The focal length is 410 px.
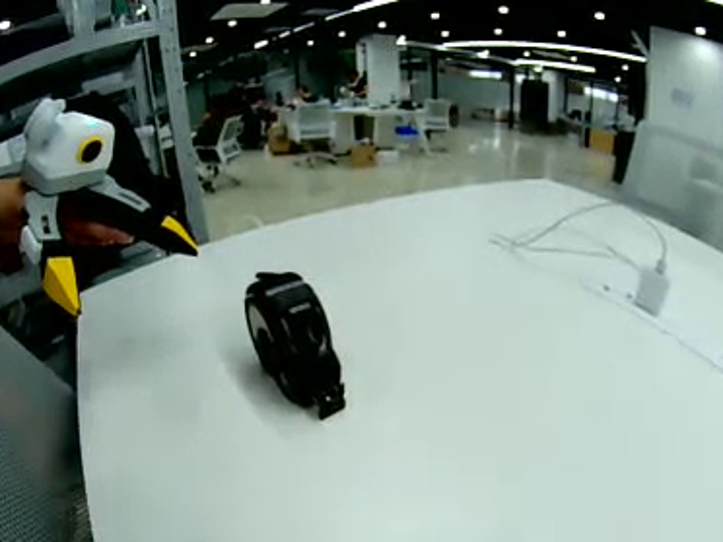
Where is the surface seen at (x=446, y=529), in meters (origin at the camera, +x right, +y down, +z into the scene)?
(0.049, 0.141, 0.192)

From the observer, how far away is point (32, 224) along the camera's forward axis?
0.270m

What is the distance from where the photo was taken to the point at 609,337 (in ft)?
1.147

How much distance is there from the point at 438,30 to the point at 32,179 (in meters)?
6.182

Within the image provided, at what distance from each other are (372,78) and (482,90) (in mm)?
1590

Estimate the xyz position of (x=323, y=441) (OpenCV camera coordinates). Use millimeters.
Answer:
(-25, 112, 254)

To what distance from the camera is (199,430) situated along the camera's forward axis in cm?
26.3

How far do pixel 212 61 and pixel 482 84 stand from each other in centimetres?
377.9

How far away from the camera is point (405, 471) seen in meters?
0.231

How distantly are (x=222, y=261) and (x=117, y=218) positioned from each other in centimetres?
25.2

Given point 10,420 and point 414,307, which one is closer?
point 10,420

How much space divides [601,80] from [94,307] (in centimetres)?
598.4

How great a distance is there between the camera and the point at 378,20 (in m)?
5.164

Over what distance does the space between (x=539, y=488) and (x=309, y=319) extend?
194 millimetres

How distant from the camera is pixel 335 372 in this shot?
0.967 ft

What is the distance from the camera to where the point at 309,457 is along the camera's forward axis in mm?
243

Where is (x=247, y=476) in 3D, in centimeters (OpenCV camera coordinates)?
(-7.2, 12.8, 22.9)

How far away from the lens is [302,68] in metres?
5.437

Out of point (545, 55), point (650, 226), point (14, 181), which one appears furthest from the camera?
point (545, 55)

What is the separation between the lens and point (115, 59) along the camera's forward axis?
3.778 feet

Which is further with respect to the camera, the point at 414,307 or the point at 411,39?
the point at 411,39

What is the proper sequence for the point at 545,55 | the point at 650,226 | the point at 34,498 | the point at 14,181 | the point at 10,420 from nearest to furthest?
the point at 34,498
the point at 10,420
the point at 14,181
the point at 650,226
the point at 545,55
